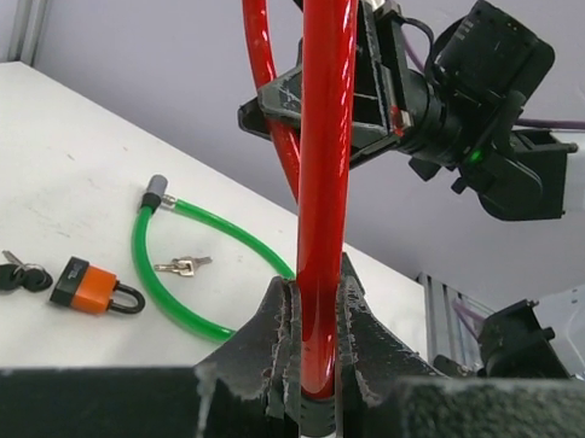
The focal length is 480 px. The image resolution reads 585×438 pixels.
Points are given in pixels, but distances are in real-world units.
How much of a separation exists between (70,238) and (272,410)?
45.2 centimetres

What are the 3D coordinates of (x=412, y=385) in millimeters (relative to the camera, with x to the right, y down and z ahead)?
(10, 14, 37)

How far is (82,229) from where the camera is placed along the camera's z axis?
1.592 feet

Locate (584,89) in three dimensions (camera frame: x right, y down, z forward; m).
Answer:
(0.398, -0.176, 0.622)

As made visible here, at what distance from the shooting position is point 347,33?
0.324 ft

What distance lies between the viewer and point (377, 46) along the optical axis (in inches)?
11.77

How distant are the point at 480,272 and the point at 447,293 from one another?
6.5 centimetres

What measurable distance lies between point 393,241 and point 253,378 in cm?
71.3

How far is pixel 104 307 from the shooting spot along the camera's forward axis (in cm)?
39.9

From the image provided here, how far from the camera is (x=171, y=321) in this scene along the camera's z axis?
1.428 ft

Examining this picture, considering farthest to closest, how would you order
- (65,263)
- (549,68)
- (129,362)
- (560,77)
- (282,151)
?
(560,77)
(65,263)
(129,362)
(549,68)
(282,151)

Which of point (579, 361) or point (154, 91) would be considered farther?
point (154, 91)

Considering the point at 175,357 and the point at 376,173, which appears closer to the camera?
the point at 175,357

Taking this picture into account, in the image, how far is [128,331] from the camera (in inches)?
15.96

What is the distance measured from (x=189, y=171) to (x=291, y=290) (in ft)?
1.912

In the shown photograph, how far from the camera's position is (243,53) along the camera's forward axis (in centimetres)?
70.0

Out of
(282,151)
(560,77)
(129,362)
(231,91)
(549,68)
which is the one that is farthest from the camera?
(231,91)

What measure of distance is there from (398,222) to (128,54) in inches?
19.27

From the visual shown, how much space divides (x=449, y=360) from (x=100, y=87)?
65.6 centimetres

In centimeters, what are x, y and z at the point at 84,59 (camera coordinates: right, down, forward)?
(-32.2, -24.7, 75.6)

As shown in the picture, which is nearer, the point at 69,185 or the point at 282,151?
the point at 282,151

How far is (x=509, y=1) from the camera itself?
1.983ft

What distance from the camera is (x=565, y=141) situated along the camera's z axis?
1.160ft
